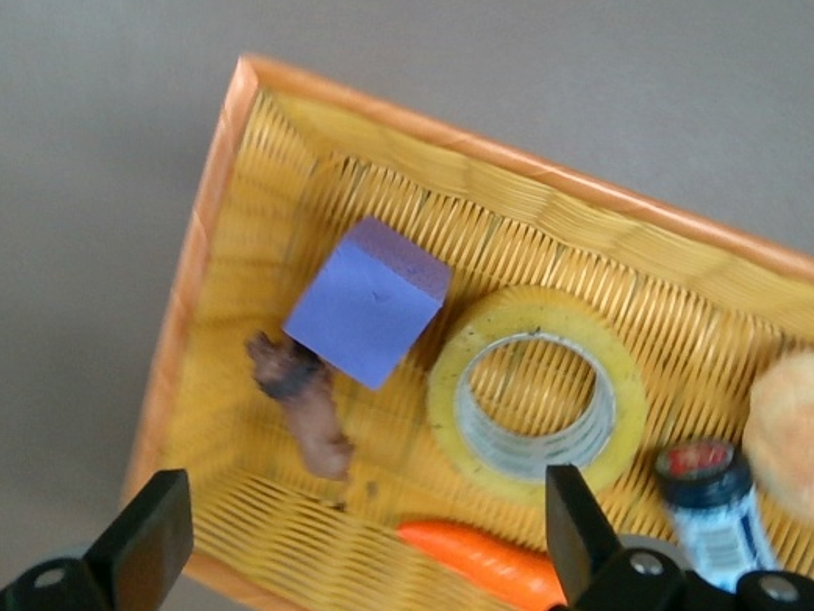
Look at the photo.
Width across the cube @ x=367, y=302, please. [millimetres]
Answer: 59
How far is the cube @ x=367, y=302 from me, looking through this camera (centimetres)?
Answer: 29.9
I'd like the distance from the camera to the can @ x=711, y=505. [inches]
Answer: 12.0
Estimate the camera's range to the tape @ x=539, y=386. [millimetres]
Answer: 360
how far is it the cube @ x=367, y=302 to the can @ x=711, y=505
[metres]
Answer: 0.203
